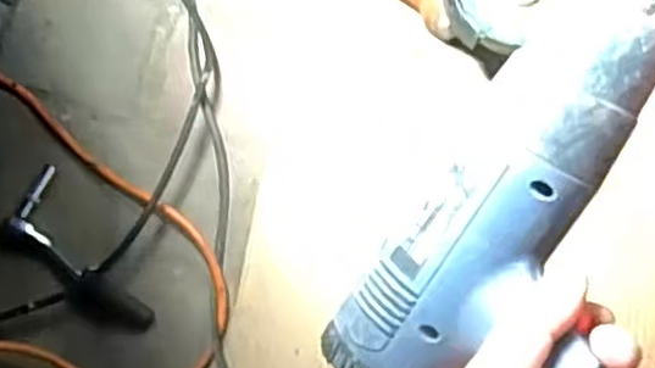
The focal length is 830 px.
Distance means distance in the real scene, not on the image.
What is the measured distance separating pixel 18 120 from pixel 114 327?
195mm

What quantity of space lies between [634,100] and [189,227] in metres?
0.391

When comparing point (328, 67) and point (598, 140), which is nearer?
point (598, 140)

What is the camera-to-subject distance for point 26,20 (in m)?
0.713

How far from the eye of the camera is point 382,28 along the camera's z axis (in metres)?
0.723

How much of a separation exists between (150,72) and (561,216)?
16.96 inches

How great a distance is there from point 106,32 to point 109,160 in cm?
11.6

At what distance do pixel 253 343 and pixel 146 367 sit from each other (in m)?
0.092

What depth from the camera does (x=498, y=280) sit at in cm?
38.5

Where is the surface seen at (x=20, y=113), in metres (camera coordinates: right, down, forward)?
(-0.263, -0.060, 0.691)

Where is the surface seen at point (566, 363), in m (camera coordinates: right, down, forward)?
(0.098, 0.074, 0.356)

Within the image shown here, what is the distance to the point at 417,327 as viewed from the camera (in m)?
0.393

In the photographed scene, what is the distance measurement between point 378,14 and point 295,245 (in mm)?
218

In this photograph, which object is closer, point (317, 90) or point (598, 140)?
point (598, 140)

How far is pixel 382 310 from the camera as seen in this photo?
399 millimetres

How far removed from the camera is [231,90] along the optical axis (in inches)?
27.96

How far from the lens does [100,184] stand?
26.69 inches

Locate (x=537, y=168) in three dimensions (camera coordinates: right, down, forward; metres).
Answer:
(0.091, -0.007, 0.370)

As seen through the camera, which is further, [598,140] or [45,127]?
[45,127]

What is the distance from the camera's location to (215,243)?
67.8 cm

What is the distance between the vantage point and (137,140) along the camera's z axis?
2.286 ft
